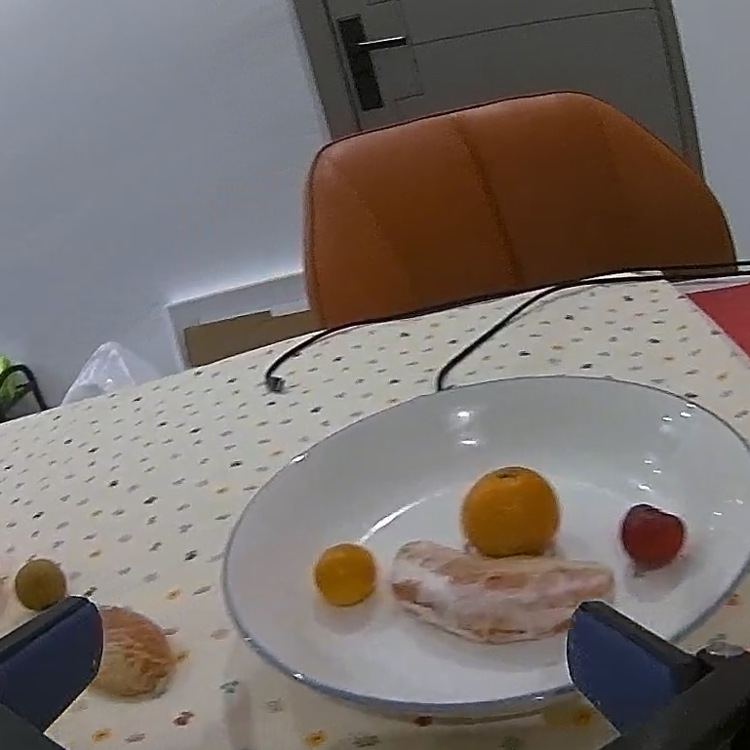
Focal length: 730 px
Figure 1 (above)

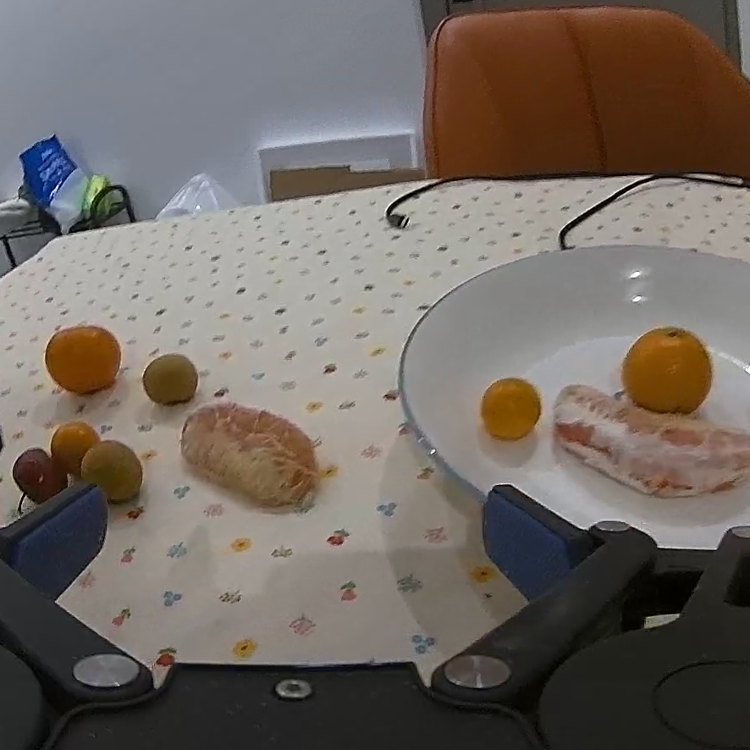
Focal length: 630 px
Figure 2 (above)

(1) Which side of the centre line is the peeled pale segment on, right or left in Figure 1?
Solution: right
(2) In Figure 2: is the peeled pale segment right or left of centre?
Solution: left
